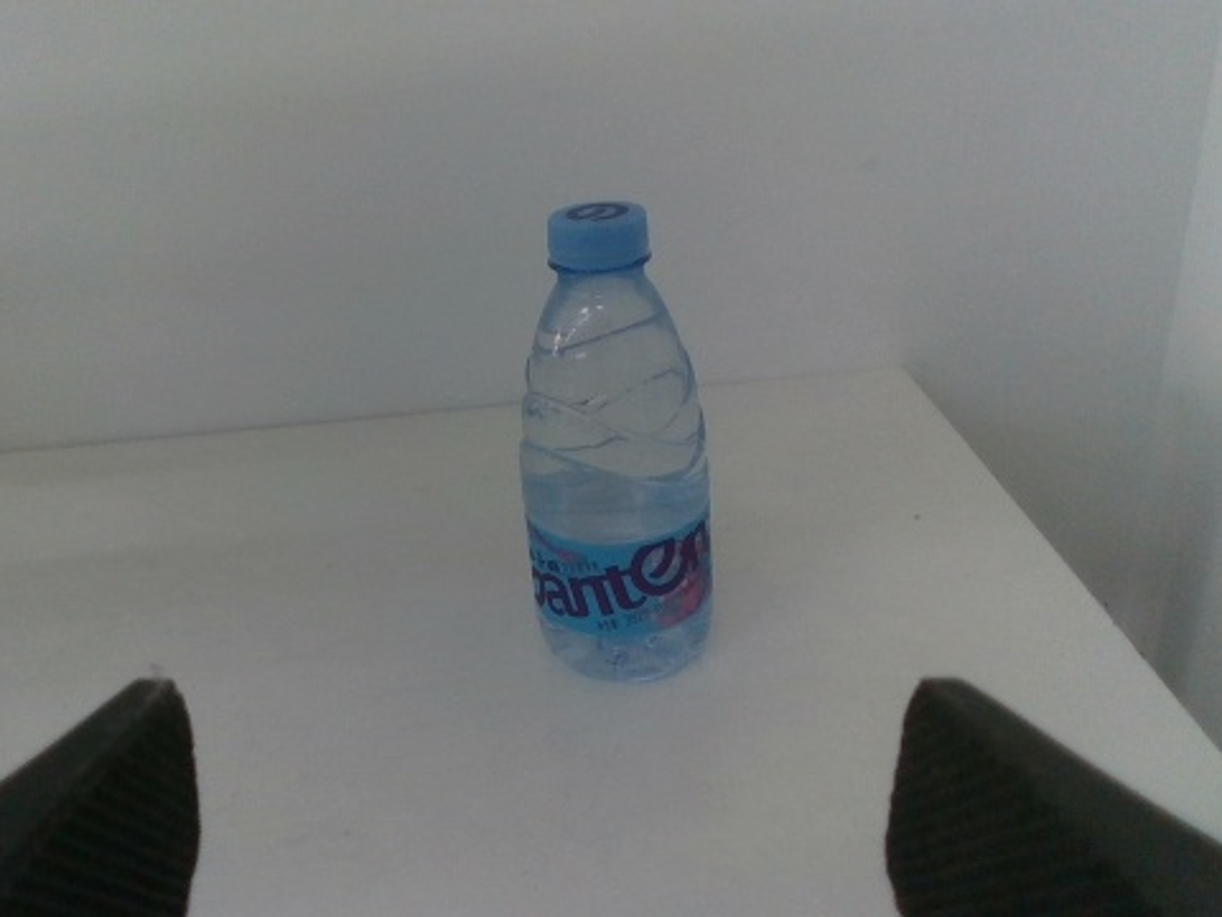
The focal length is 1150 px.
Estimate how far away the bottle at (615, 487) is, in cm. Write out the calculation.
Actual size ~ 16.3 cm
Edge pixels: (589, 206), (634, 677)
Size in pixels = sqrt((634 - 589)**2 + (677 - 206)**2) = 473 px
Distance = focal length * actual size / size in pixels = 1150 * 16.3 / 473 = 39.6 cm
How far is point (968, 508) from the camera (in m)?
0.499
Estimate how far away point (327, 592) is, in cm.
48.9
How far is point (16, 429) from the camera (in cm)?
66.7
